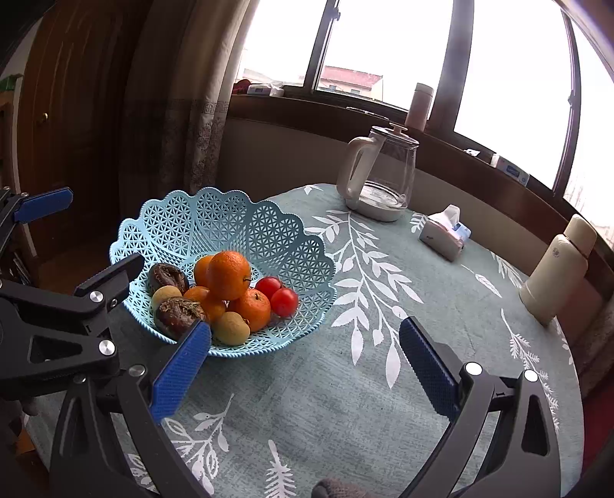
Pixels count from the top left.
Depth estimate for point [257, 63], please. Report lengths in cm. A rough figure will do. About 83 cm
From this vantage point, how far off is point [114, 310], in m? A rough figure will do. About 0.17 m
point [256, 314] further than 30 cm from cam No
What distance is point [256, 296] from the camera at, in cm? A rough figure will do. About 20 cm
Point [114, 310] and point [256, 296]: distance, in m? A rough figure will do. About 0.15 m
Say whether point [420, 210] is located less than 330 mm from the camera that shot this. No
